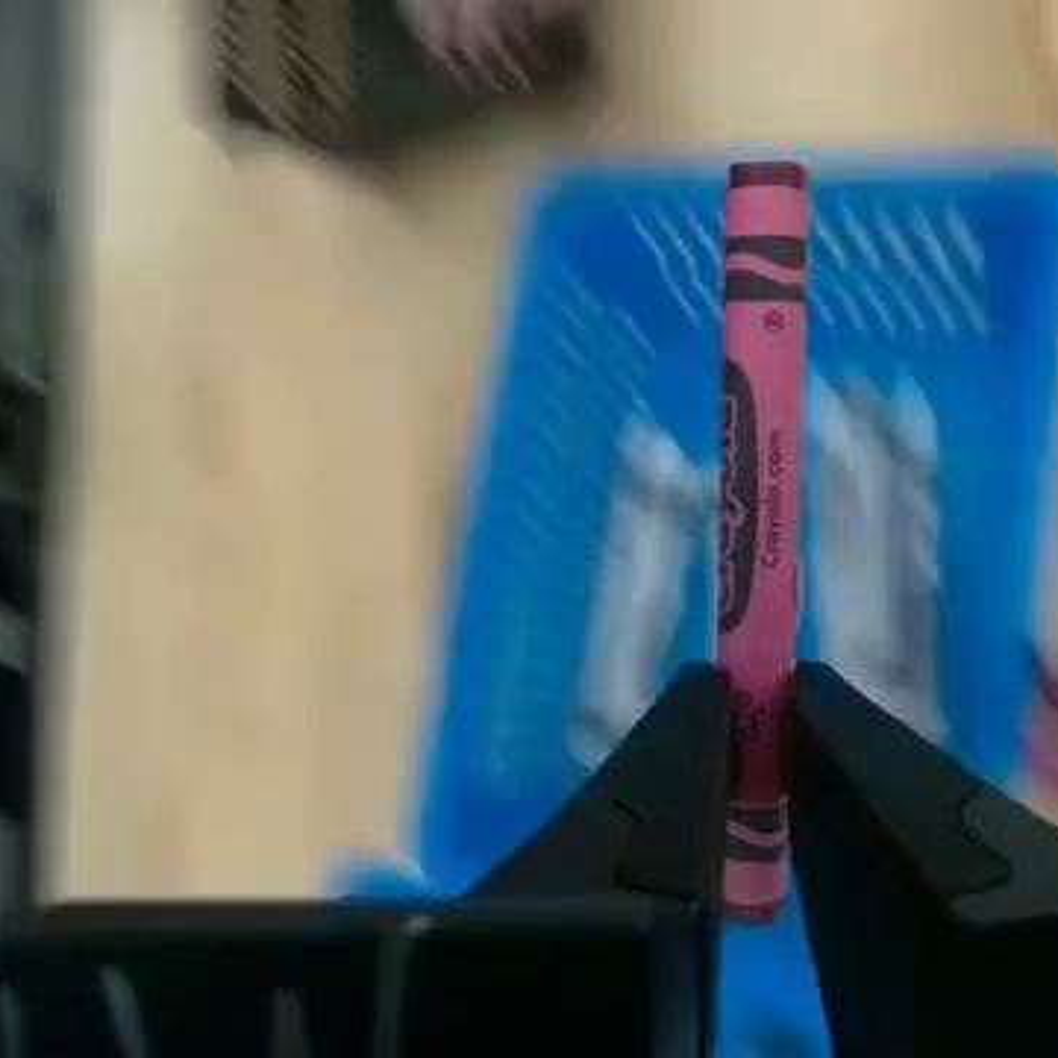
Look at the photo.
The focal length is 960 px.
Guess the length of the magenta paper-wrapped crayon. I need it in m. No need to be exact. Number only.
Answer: 0.08
